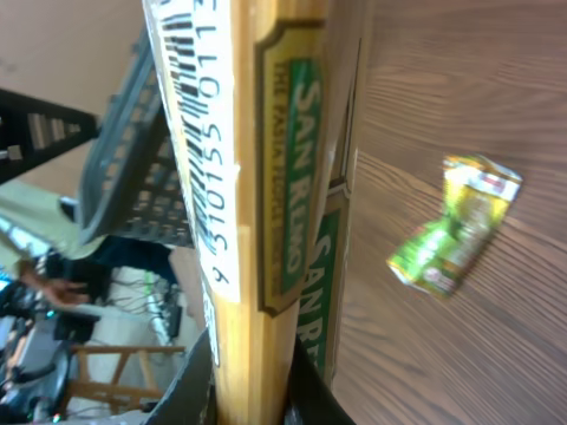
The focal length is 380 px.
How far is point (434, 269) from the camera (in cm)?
34.0
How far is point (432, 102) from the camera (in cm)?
46.3
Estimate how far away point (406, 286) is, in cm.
40.6
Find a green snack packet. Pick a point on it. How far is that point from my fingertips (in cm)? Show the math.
Where the fingertips would meet: at (248, 351), depth ≈ 9.5 cm
Green snack packet: at (430, 263), depth ≈ 34.0 cm
Ahead = object depth − fingertip depth = 34.0 − 9.5 = 24.5 cm
Right of the fingertips ≈ 16.2 cm
Down from the fingertips ≈ 1.2 cm
Total distance = √(ahead² + right² + down²) = √(24.5² + 16.2² + 1.2²) = 29.4 cm
